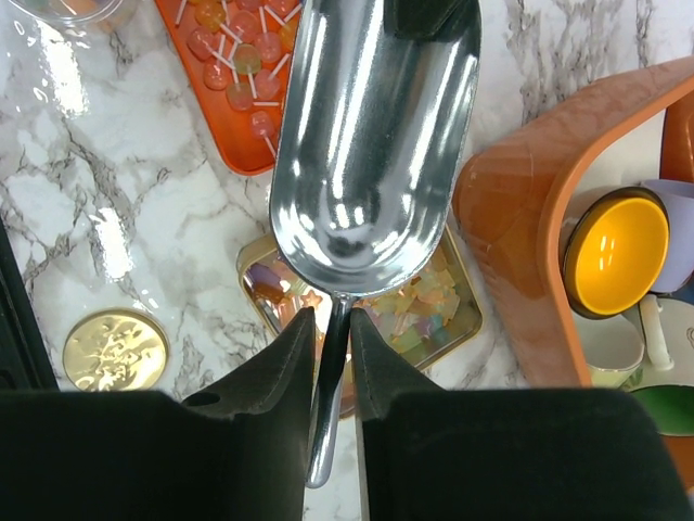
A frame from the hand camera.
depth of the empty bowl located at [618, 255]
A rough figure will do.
42 cm
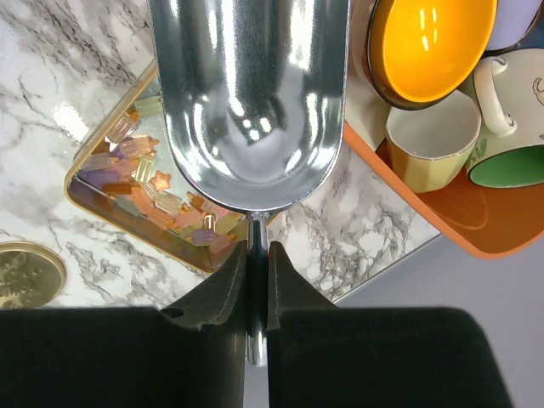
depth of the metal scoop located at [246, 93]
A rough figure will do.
10 cm
